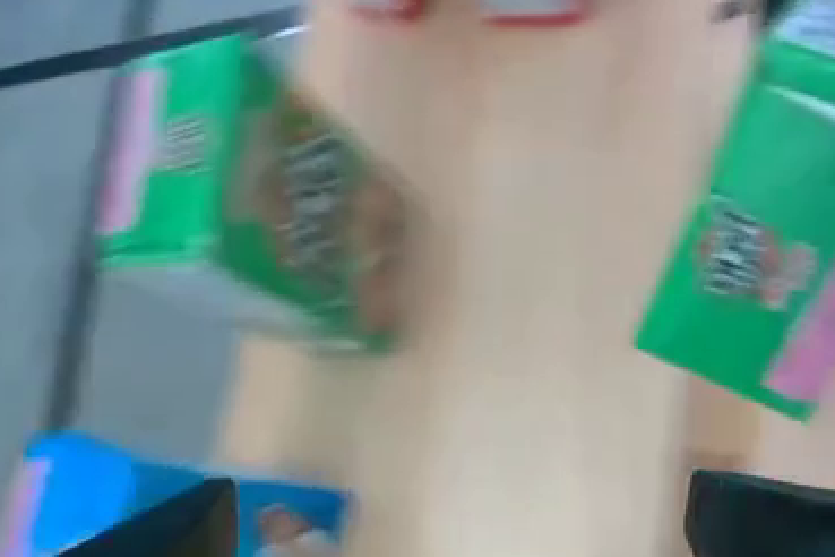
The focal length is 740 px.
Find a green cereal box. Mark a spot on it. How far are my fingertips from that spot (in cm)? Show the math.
Where the fingertips would meet: pixel (459, 511), depth ≈ 11.0 cm
Green cereal box: pixel (252, 209), depth ≈ 22.5 cm
Forward = object depth - fingertip depth = 22.5 - 11.0 = 11.5 cm
Right of the fingertips ≈ -5.3 cm
Down from the fingertips ≈ -7.2 cm
Straight-line distance = √(forward² + right² + down²) = √(11.5² + (-5.3)² + (-7.2)²) = 14.6 cm
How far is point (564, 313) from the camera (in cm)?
28.4
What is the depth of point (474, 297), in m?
0.30
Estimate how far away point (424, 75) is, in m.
0.34
